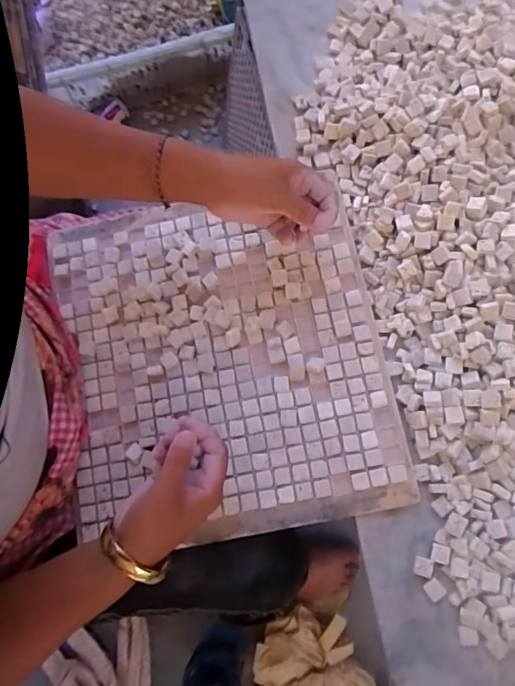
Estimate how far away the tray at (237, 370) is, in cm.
50.1
